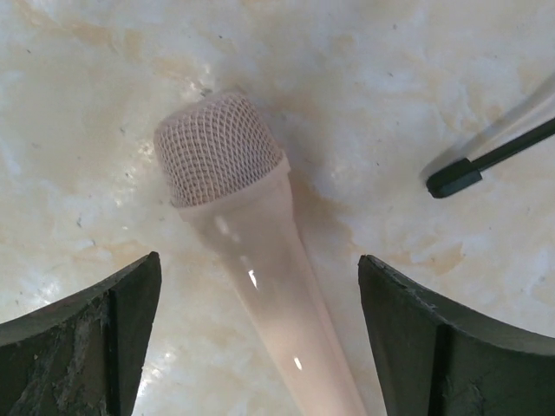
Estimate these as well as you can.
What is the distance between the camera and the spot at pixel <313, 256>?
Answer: Around 191 millimetres.
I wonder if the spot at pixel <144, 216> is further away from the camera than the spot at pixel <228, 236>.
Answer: Yes.
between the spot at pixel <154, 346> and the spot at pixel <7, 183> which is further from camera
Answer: The spot at pixel <154, 346>.
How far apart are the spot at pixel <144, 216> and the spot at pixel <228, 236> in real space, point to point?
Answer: Around 60 millimetres.
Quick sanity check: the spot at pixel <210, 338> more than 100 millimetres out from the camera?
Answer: Yes.
